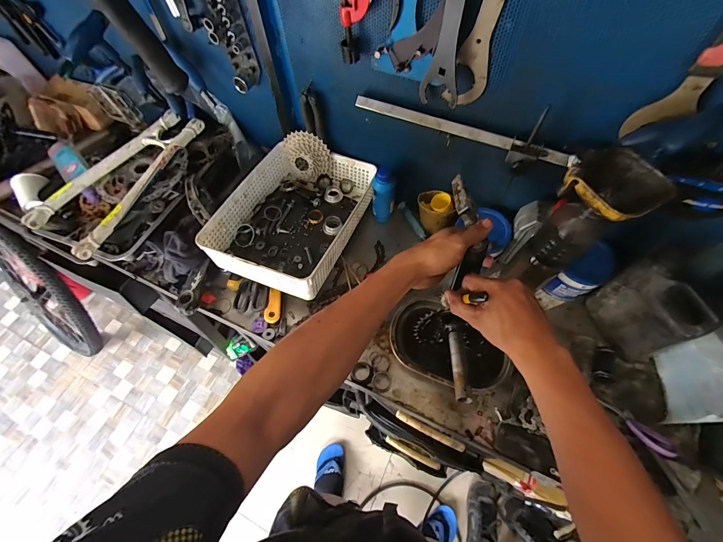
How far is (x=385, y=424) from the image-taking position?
2.656ft

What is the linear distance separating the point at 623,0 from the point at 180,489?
65.8 cm

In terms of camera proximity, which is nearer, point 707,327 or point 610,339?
point 707,327

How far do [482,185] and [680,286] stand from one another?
337mm

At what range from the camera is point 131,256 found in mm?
653

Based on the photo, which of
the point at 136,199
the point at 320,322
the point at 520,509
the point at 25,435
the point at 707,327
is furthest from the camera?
the point at 25,435

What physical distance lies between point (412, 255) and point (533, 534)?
1199mm

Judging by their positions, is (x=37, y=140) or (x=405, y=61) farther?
(x=37, y=140)

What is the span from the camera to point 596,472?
0.30 meters

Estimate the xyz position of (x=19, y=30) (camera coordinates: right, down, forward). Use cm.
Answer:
(-88.0, -61.9, 84.7)

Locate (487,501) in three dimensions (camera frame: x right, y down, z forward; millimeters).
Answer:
(439, 805, 1148)

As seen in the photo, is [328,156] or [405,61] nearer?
[405,61]

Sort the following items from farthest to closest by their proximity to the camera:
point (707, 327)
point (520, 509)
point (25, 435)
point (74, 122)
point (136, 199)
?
1. point (25, 435)
2. point (520, 509)
3. point (74, 122)
4. point (136, 199)
5. point (707, 327)

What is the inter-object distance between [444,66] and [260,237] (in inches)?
17.99

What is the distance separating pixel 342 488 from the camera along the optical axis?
1.22 m

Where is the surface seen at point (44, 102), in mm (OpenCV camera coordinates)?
(-843, -448, 874)

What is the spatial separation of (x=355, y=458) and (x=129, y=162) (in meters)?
1.21

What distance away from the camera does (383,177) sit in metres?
0.65

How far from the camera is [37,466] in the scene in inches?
51.87

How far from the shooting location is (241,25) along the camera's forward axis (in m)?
0.58

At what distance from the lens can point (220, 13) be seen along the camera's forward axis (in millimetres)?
548

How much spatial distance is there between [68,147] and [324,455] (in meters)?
1.23

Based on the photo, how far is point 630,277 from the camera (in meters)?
0.54
